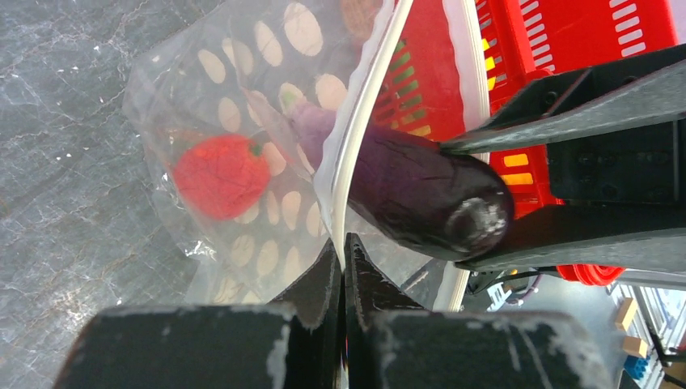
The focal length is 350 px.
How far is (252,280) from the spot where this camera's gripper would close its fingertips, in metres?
0.212

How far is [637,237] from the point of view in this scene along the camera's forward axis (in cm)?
12.1

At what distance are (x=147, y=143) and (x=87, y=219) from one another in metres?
0.082

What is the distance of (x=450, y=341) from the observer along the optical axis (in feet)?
0.104

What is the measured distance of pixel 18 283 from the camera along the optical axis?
26.9 centimetres

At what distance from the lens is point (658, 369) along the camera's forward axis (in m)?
0.783

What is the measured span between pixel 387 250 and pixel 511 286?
25.7cm

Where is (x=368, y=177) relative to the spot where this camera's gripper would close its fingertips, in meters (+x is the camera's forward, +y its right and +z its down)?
(0.010, 0.011, -0.027)

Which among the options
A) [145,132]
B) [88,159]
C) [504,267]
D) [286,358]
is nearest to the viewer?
[286,358]

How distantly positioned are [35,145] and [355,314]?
0.339 meters

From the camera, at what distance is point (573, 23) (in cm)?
45.3

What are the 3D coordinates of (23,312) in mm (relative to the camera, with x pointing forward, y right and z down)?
(269, -253, 91)

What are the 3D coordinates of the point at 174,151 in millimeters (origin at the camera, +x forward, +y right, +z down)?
(322, -161, -41)

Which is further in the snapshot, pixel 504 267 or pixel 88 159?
pixel 88 159

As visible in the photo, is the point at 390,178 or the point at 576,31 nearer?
the point at 390,178

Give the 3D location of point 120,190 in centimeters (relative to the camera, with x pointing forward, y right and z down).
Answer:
(30.9, -20.3, -0.5)

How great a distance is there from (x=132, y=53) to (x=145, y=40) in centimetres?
1.9

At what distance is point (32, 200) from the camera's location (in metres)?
0.278

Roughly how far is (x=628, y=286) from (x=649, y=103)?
86.5 centimetres

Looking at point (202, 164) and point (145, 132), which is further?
point (145, 132)

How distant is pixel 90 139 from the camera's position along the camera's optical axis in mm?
301

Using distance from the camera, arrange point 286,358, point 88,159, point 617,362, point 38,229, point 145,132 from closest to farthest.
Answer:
point 286,358 < point 38,229 < point 88,159 < point 145,132 < point 617,362

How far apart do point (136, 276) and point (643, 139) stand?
1.195 feet

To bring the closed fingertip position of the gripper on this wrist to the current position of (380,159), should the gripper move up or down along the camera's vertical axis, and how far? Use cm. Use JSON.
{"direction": "up", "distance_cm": 3.5}

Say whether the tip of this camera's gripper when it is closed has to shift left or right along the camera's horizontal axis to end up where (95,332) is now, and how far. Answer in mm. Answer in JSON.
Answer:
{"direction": "left", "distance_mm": 22}

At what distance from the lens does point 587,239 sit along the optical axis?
12.5 centimetres

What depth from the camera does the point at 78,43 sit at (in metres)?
0.304
